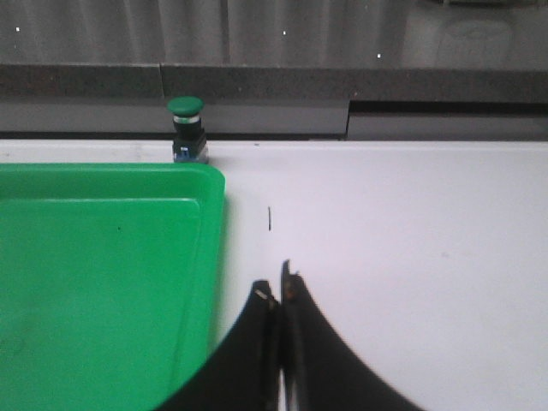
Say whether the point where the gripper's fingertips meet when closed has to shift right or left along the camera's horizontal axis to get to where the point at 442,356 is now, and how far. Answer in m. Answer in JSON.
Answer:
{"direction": "right", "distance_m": 0.109}

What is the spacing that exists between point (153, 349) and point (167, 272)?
2.81 inches

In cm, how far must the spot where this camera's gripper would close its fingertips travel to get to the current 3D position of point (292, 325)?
3.0

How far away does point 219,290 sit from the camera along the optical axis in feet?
1.054

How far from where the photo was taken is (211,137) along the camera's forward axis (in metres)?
0.548

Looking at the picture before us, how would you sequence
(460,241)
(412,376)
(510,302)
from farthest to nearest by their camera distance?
(460,241) > (510,302) > (412,376)

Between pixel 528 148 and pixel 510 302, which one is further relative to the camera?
pixel 528 148

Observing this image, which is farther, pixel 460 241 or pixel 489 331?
pixel 460 241

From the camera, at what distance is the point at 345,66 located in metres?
0.490

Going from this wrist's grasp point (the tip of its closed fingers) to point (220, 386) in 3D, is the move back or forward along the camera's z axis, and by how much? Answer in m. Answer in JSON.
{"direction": "back", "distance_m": 0.049}

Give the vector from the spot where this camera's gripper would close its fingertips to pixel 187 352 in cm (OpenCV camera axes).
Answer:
(-5.2, 5.9, 13.0)

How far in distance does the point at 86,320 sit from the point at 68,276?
0.052m

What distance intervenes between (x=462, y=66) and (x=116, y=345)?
1.523 feet

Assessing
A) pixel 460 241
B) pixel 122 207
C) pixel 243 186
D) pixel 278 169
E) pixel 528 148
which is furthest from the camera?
pixel 528 148

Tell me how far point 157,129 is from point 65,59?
127mm

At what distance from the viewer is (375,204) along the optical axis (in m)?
0.426

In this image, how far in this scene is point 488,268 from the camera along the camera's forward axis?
0.350m

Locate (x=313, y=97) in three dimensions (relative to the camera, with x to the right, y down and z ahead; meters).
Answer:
(0.050, -0.117, 0.503)

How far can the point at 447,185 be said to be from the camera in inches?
18.07

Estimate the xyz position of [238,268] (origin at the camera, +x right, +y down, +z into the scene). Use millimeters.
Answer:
(-27, 59, 343)

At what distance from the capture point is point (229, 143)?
535 mm

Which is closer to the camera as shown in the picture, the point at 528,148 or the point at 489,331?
the point at 489,331

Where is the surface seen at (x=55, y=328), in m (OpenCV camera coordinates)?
(-0.146, 0.089, 0.287)

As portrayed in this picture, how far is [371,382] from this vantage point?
0.222 feet

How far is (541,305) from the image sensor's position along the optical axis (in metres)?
0.316

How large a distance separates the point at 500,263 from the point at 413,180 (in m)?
0.138

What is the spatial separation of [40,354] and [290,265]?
0.185 metres
